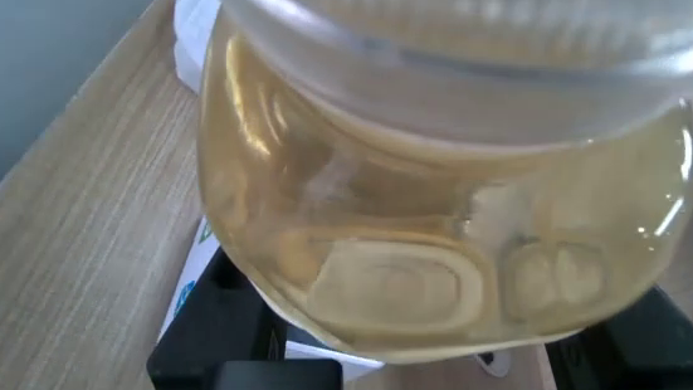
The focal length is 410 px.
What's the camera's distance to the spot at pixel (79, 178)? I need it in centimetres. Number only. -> 23.7
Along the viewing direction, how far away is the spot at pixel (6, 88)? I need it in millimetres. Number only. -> 931
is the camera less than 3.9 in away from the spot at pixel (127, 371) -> No
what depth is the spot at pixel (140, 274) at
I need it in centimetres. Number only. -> 23.3
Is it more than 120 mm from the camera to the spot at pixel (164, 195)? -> Yes
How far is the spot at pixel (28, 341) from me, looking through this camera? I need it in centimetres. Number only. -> 19.1
